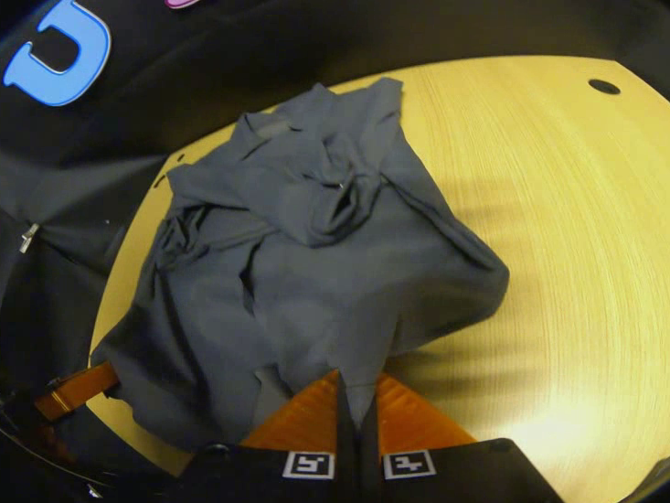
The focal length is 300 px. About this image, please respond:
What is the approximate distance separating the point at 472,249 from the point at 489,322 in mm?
58

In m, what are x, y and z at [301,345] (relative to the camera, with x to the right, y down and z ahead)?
(-0.026, 0.078, 0.205)

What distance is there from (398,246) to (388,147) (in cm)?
13.2

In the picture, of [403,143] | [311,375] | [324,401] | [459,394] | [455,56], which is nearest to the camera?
[324,401]

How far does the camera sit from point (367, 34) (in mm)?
356

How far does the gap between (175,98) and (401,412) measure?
66.6 cm

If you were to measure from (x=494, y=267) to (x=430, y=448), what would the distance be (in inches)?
5.62

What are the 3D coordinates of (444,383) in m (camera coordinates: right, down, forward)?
(0.068, 0.096, 0.160)

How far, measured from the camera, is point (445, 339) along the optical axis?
0.177 metres

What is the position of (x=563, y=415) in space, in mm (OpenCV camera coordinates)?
(137, 116, 110)

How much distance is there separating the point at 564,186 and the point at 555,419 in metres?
0.214

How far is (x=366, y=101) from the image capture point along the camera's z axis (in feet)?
1.168

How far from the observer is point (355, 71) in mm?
451

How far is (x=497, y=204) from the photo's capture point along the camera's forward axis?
0.217m

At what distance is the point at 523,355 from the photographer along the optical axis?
147mm

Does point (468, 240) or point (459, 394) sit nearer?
point (459, 394)

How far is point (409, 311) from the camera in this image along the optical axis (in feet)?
0.607

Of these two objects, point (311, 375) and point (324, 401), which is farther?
point (311, 375)

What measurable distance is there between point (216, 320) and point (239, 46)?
0.484m

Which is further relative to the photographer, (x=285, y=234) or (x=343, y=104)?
(x=343, y=104)

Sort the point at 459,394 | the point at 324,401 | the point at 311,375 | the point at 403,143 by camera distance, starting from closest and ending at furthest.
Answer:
the point at 324,401, the point at 459,394, the point at 311,375, the point at 403,143

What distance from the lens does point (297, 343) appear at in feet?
0.679

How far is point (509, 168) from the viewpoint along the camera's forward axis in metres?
0.232
